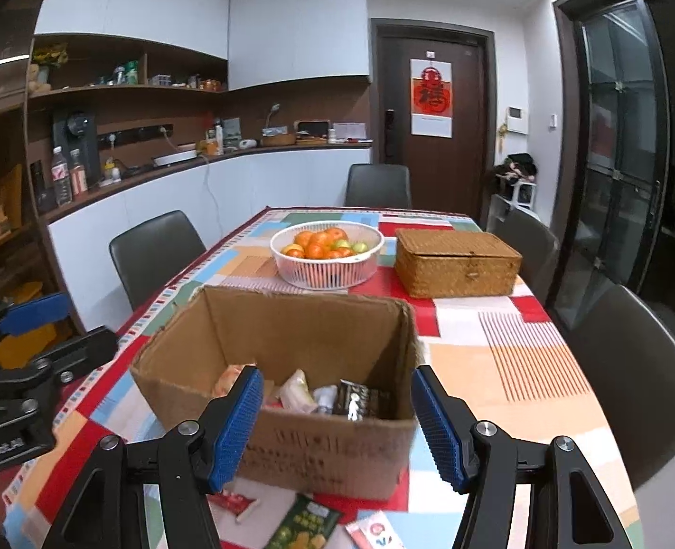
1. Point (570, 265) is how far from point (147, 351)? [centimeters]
approx 209.3 cm
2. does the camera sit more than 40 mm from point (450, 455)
yep
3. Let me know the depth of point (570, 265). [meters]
About 1.457 m.
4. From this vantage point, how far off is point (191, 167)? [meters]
1.354 m or so.
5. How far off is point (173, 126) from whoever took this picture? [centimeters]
I'd estimate 161.7 cm.
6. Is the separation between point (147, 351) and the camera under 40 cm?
yep
